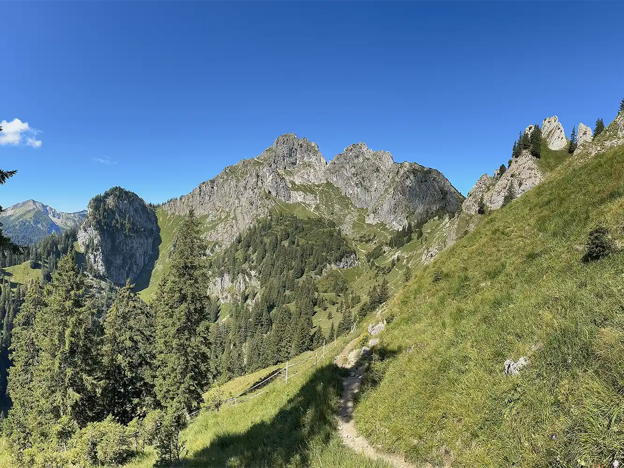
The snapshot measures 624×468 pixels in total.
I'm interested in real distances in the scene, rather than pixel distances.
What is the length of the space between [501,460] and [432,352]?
5696 millimetres

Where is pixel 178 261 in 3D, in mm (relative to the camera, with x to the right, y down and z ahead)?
(-10613, 2202, 23999)

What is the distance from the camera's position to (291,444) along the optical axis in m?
9.84

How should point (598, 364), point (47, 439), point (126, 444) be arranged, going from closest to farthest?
1. point (598, 364)
2. point (126, 444)
3. point (47, 439)

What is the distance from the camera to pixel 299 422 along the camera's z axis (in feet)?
37.9

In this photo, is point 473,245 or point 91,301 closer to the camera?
point 473,245

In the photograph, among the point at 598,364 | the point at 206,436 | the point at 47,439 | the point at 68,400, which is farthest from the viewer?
the point at 68,400

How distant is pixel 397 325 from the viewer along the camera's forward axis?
17.1 m

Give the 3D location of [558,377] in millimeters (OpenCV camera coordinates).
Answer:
(4943, 2898, 6496)

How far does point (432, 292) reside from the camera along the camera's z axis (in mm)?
17707

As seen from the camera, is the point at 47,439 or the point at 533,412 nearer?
the point at 533,412

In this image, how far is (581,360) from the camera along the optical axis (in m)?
6.44

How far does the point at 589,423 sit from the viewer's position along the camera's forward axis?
4.84m

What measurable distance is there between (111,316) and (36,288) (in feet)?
24.2

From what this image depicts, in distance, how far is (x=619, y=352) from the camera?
5.58 m

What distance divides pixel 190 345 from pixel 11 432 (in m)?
24.1

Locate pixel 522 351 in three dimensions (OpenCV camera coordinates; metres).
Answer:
(5.44, 3.06, 8.33)

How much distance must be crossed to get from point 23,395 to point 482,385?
37.8 meters

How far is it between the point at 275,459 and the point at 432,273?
46.7 ft

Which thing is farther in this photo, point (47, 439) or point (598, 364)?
point (47, 439)

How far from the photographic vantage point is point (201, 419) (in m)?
20.7

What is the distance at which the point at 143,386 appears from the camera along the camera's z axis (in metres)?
33.6

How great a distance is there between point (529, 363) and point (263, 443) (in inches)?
345
